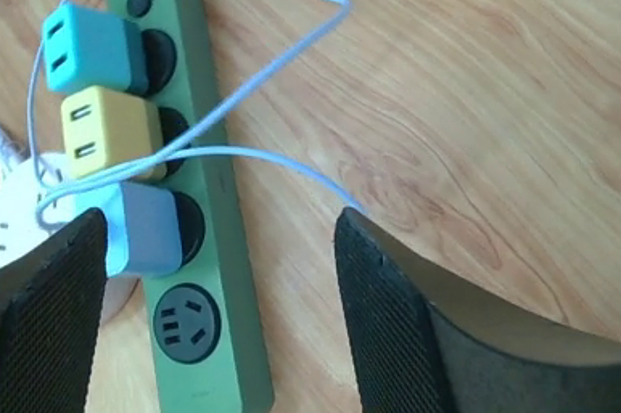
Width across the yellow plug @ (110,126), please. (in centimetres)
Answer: 4.7 centimetres wide.
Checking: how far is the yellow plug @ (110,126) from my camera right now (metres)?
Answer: It's roughly 0.277 metres from the lens.
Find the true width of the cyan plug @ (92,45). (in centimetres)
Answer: About 4.9 centimetres.
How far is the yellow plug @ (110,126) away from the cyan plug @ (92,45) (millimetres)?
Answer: Somewhere around 44 millimetres.
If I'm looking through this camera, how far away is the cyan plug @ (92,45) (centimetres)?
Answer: That's 29.5 centimetres.
